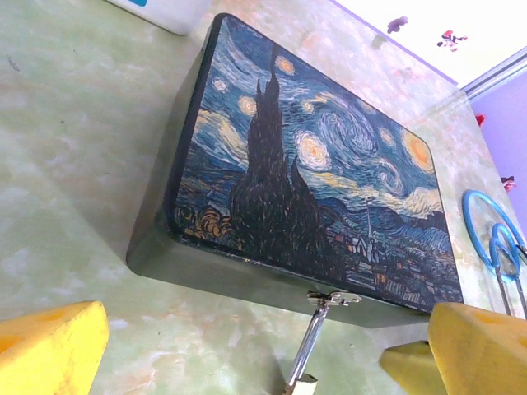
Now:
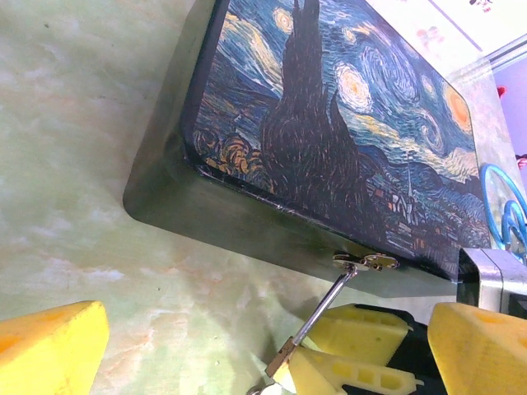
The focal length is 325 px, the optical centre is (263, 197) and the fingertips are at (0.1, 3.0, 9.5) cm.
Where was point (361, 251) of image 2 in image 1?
[327, 289]
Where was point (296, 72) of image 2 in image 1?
[259, 147]
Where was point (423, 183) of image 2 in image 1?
[383, 224]
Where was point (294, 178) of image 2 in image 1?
[259, 235]
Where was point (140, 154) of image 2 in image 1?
[139, 217]
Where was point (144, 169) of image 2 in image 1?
[141, 234]
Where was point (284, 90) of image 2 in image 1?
[249, 163]
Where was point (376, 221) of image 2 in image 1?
[337, 263]
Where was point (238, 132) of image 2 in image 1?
[210, 204]
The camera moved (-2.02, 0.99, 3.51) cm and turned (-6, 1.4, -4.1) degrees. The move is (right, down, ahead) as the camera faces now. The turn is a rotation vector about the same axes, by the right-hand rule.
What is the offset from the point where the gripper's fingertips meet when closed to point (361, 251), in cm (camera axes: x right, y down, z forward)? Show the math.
In image 1: (327, 289)
Lens distortion: small
Corrected for the turn = (327, 289) rotated by (6, -1.4, 4.1) degrees = (312, 257)
Disparity in x = 312 - 361 = -49 px
Pixels from centre = 312 - 263 = 49 px
Depth = (focal length * move right - pixels from centre * move ahead) / disparity = (325 * (-2.02) - 49 * 3.51) / (-49) = (-656.5 - 171.99) / (-49) = -828.49 / (-49) = 16.9 cm
Right of the camera = (x - centre x) * depth / focal length = (361 - 263) * 16.9 / 325 = 5.1 cm
Down from the camera = (y - centre y) * depth / focal length = (251 - 197) * 16.9 / 325 = 2.8 cm
From the fingertips = (right, down, depth) - fingertips = (5.1, 2.8, 16.9) - (0.1, 3.0, 9.5) = (5.0, -0.2, 7.4) cm
Would closing now pinch that exact spot? no
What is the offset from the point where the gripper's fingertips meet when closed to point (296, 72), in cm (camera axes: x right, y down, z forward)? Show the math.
In image 1: (259, 147)
Lens distortion: small
Corrected for the turn = (259, 147) rotated by (6, -1.4, 4.1) degrees = (256, 111)
Disparity in x = 256 - 296 = -40 px
Pixels from centre = 256 - 263 = -7 px
Depth = (focal length * move right - pixels from centre * move ahead) / disparity = (325 * (-2.02) - (-7) * 3.51) / (-40) = (-656.5 - (-24.57)) / (-40) = -631.93 / (-40) = 15.8 cm
Right of the camera = (x - centre x) * depth / focal length = (296 - 263) * 15.8 / 325 = 1.6 cm
Down from the camera = (y - centre y) * depth / focal length = (72 - 197) * 15.8 / 325 = -6.1 cm
From the fingertips = (right, down, depth) - fingertips = (1.6, -6.1, 15.8) - (0.1, 3.0, 9.5) = (1.5, -9.1, 6.3) cm
Would closing now pinch that exact spot? no
